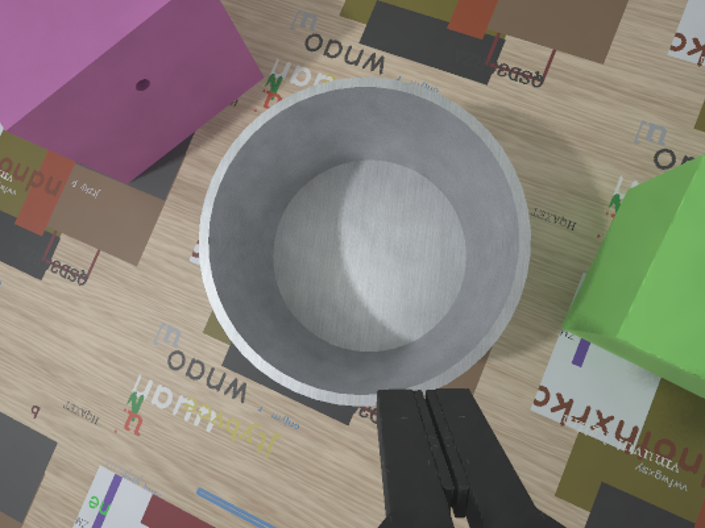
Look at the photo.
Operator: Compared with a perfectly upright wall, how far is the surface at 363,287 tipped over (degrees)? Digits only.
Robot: 90
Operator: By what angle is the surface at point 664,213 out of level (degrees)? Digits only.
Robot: 90
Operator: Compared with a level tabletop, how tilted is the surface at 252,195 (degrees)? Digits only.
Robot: 84
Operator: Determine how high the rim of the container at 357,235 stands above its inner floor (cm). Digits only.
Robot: 7.8
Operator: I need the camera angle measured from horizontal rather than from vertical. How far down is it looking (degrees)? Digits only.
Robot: 84
